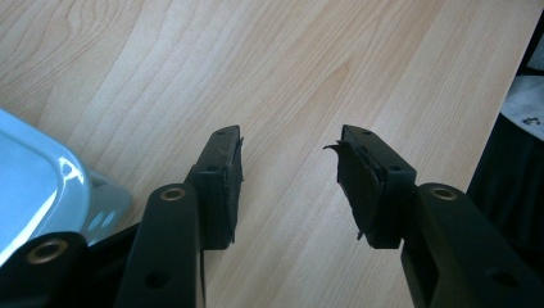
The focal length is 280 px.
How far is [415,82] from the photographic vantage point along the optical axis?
0.209 m

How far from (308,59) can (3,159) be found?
0.623ft

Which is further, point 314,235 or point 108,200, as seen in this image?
point 314,235

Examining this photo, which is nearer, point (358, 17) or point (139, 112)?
point (139, 112)

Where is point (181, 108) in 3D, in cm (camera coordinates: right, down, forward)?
(-5.6, -2.9, 17.3)

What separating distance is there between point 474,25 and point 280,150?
0.664 ft

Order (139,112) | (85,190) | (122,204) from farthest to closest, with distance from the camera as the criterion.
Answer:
1. (139,112)
2. (122,204)
3. (85,190)

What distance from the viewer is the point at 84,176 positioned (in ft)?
0.261

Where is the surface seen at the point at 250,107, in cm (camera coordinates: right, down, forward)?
(-1.4, -3.1, 18.1)

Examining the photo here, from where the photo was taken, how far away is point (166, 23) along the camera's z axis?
18.2 centimetres

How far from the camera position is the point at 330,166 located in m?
0.183

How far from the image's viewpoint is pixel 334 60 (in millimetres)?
200

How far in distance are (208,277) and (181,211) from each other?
106mm

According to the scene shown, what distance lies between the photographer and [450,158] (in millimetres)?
202

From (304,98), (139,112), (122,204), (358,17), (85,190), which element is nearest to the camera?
(85,190)

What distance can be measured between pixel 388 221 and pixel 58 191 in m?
0.095

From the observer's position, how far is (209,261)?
0.159 metres

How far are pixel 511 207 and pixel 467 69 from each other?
0.116 m

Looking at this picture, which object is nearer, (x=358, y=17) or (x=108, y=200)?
(x=108, y=200)

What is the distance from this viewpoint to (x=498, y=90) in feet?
0.729

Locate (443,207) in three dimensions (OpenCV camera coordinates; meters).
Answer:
(0.042, 0.013, 0.069)

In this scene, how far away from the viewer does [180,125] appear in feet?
0.561
